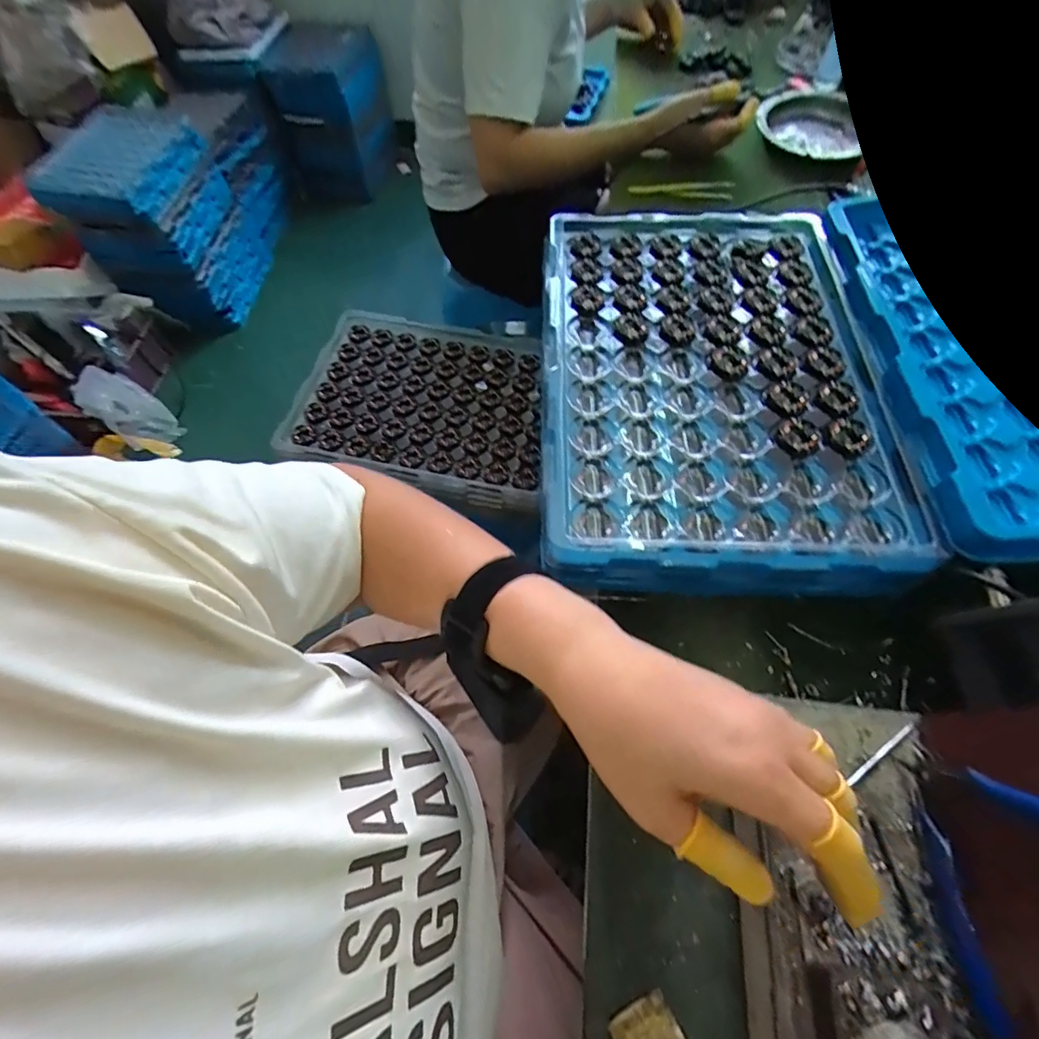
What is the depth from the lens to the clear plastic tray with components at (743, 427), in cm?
42.8
